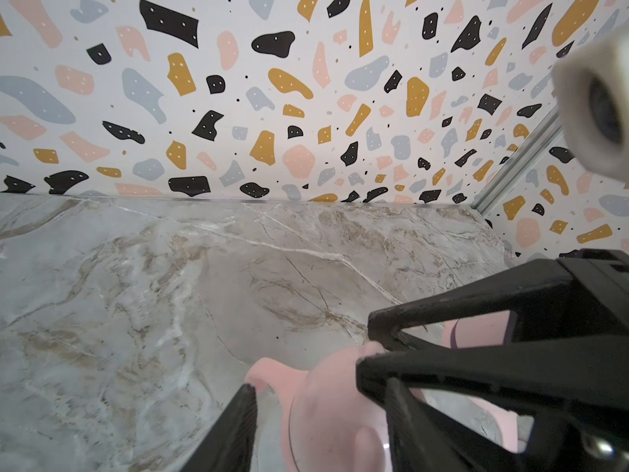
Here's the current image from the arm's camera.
1. Does the gap between the lens and the spot at pixel 52,110 exceed 57 centimeters? Return a boolean.
false
2. I'd like to know the distance between the spot at pixel 68,139 and the spot at pixel 334,33.
34.4 centimeters
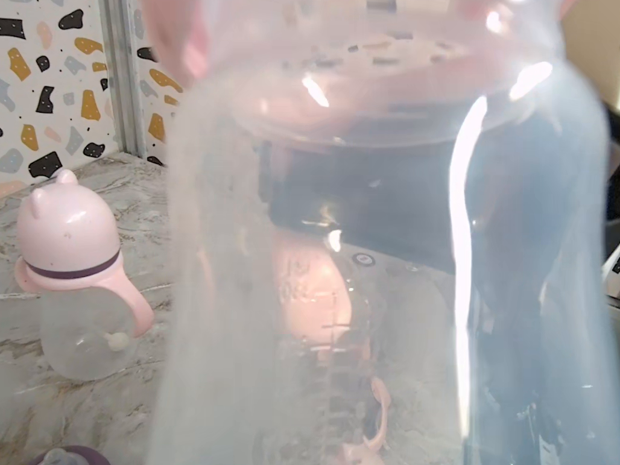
3. Does the gap between the lens and the spot at pixel 64,198 exceed 30 centimeters? Return a boolean.
true
4. I'd like to know the distance between the spot at pixel 68,305 and the spot at pixel 38,436.
10.9 centimeters
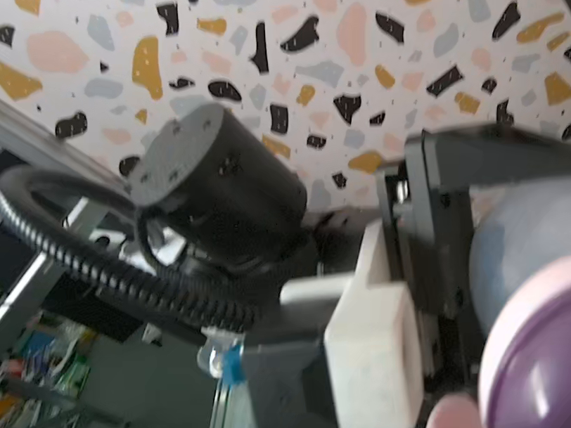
5. Does the gap between the lens and the spot at pixel 159,102 exceed 100 centimeters? Return a boolean.
false
6. I'd like to know the distance between the spot at pixel 297,216 and the spot at pixel 159,102.
49.4 centimeters
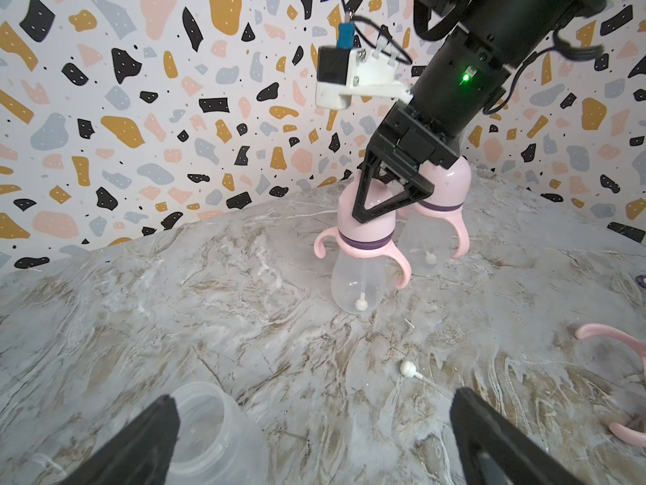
7. Does the gap between the lens and the spot at pixel 307,451 exceed 20 centimeters? Return a boolean.
true
8. I'd like to know the distance between the spot at pixel 461,99 and the spot at pixel 307,451.
34.0 centimeters
